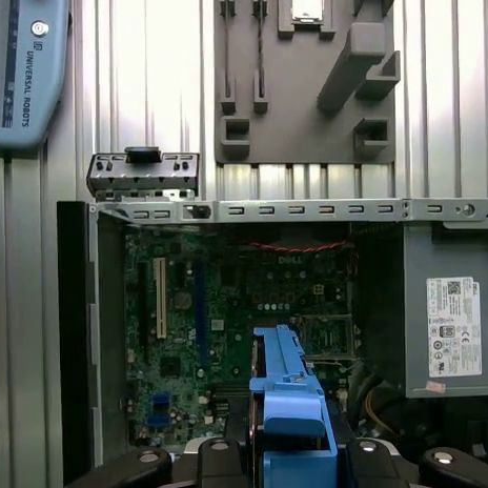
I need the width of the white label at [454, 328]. A grasp on the white label at [454, 328] requires a jaw opening of about 4.1 cm.
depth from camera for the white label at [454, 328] The range from the camera to the white label at [454, 328] is 32.4 cm.
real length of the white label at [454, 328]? Judging from the image, the white label at [454, 328] is about 7.7 cm long.
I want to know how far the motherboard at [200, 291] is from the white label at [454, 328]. As the crow flies, the motherboard at [200, 291] to the white label at [454, 328] is 25.3 cm.
